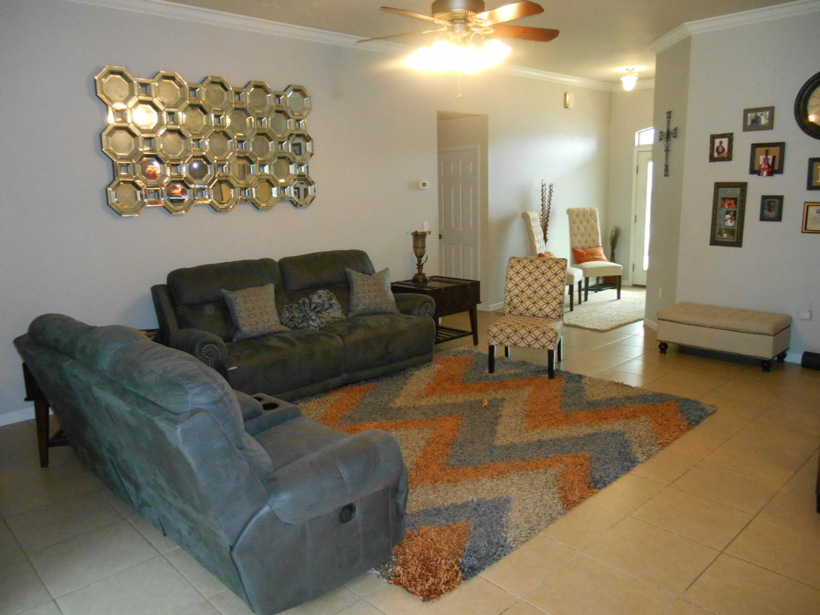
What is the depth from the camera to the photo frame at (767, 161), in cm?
525.6
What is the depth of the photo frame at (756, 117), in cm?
538.1
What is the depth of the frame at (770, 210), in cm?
544.3
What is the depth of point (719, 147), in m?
5.62
